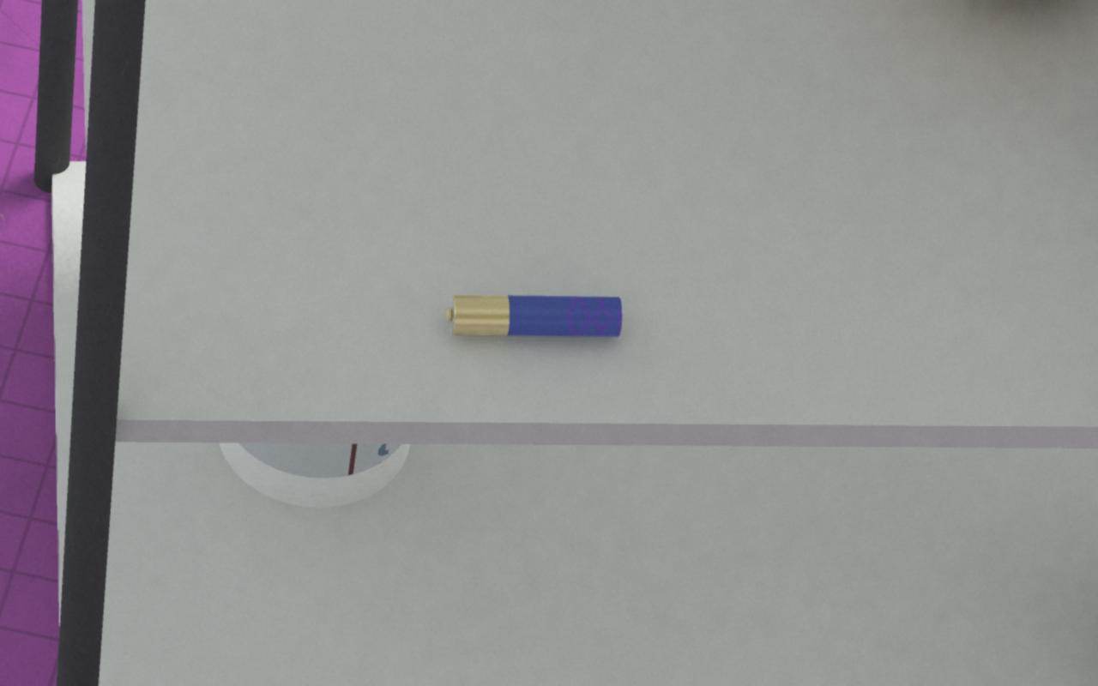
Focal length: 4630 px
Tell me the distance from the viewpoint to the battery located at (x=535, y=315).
1.19 m
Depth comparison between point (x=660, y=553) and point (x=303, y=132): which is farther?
Point (x=660, y=553)
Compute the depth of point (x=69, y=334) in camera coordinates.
1.46 m
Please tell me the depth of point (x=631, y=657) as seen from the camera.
1.41 m
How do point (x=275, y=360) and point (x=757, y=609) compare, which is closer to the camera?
Point (x=275, y=360)
